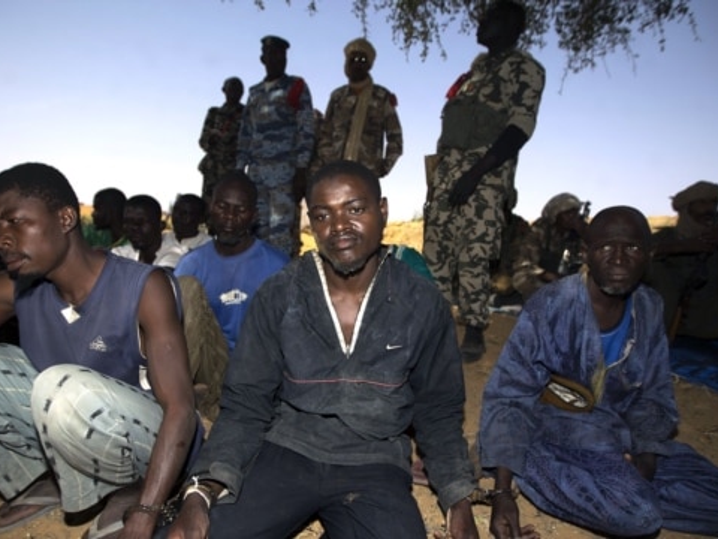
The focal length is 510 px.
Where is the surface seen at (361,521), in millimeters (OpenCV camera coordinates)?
(7, 838, 1700)

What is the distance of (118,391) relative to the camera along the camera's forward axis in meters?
1.86

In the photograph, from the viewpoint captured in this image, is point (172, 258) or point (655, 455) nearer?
point (655, 455)

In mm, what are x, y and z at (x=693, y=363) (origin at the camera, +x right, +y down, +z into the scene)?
(2973, 832, 4578)

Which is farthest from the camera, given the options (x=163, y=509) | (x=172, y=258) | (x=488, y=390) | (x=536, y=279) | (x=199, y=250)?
(x=536, y=279)

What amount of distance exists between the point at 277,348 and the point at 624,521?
1.58 metres

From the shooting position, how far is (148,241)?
434 centimetres

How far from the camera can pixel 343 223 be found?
1962 mm

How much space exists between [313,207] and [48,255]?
101 centimetres

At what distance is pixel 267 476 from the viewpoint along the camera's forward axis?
1.82m

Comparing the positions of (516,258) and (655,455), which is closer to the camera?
(655,455)

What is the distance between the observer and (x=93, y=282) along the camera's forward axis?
2.03 meters

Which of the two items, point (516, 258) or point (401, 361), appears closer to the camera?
point (401, 361)

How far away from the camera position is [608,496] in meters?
2.14

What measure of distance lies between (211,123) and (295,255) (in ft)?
7.68

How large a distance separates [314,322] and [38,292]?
1.15 metres

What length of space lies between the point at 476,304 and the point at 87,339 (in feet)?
9.37

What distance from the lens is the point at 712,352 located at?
4.86m

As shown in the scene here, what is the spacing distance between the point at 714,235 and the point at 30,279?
17.3 ft

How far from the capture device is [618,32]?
20.3ft

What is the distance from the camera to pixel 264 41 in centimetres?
573

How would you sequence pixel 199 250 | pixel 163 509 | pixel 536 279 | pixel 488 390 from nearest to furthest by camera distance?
pixel 163 509
pixel 488 390
pixel 199 250
pixel 536 279

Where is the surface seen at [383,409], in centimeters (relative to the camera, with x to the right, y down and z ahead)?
(9, 52, 191)
